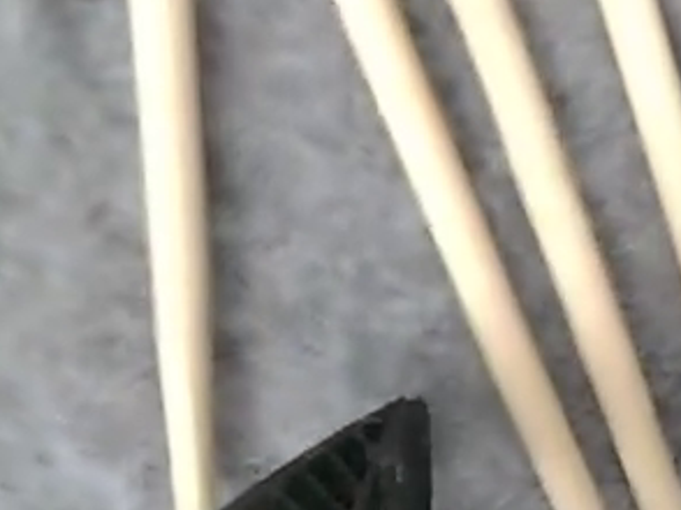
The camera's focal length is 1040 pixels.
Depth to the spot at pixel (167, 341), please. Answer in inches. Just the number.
4.5
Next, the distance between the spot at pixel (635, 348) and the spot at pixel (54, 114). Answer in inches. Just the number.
2.6
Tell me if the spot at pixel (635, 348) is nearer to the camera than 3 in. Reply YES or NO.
NO
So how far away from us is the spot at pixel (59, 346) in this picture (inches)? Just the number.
4.7
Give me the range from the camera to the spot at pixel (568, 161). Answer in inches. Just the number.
4.2
